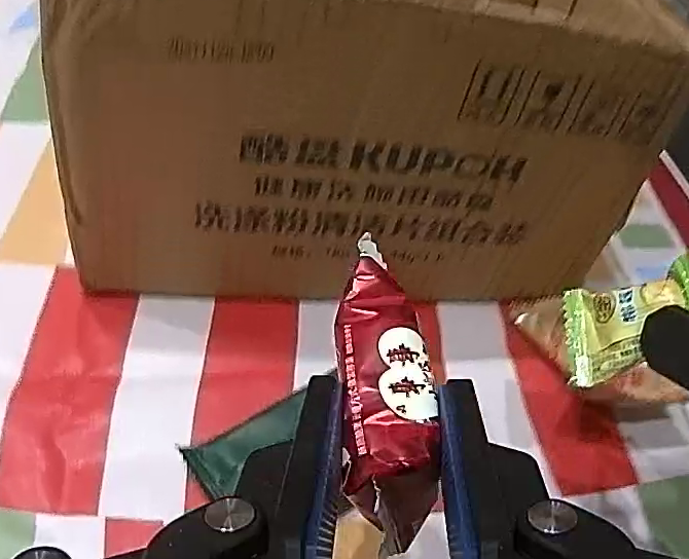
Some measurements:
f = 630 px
The spot at column 14, row 380 lies at roughly 22.6 centimetres from the camera.
Seen from the camera, the spot at column 620, row 54 lies at a depth of 18.2 centimetres.
The estimated distance from the spot at column 14, row 380 to the spot at column 225, row 66 is 15.0 centimetres.
The spot at column 192, row 37 has a depth from the camera of 16.9 centimetres.
Ranking the spot at column 225, row 66 and the spot at column 99, row 294 by depth, the farther comes out as the spot at column 99, row 294.
Measured from the camera, the spot at column 451, row 168 is 21.8 centimetres away.
Measured from the camera, the spot at column 300, row 292 is 27.0 centimetres away.
